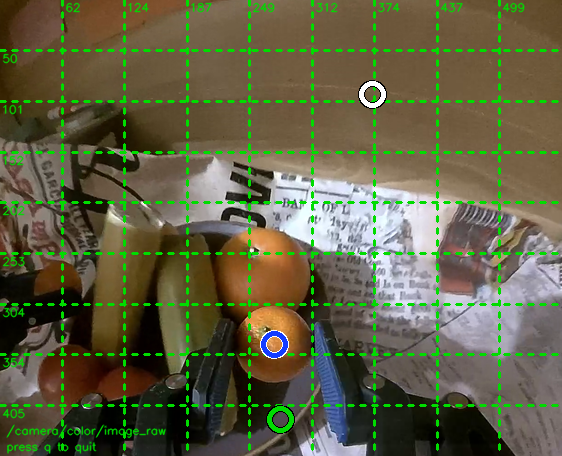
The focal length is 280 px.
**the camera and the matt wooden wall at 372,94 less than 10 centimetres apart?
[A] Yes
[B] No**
B

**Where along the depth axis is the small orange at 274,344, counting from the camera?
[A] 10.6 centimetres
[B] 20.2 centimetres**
A

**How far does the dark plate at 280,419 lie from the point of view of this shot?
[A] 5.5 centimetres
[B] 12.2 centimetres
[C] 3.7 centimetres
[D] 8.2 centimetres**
B

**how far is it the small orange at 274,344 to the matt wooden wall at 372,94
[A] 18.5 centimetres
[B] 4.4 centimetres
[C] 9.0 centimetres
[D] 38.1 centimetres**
A

